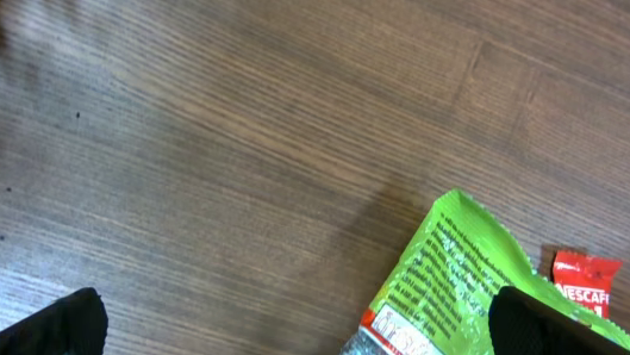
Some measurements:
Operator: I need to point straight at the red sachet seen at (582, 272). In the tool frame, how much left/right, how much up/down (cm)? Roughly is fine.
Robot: Right by 15 centimetres; down by 7 centimetres
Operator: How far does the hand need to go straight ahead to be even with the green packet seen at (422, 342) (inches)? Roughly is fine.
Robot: 2 inches
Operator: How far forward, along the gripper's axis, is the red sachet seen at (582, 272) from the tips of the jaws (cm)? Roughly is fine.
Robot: 9 centimetres
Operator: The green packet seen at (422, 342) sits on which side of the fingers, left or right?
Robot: Right
